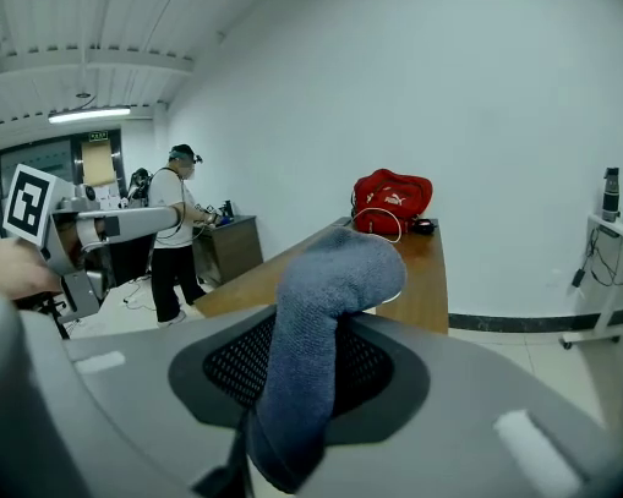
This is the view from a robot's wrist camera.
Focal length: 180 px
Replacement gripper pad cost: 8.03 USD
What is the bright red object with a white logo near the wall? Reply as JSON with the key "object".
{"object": "bag"}
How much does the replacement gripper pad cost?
8.03 USD
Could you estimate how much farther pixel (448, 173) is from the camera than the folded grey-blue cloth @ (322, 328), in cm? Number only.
68.8
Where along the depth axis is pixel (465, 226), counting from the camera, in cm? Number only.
82.6
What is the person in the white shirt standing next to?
The person is standing next to a brown desk.
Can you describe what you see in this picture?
A dark blue-grey fabric item is up close in front of a gripper, with a wooden table, a red bag and a person in a white shirt and cap in a white-walled room behind it.
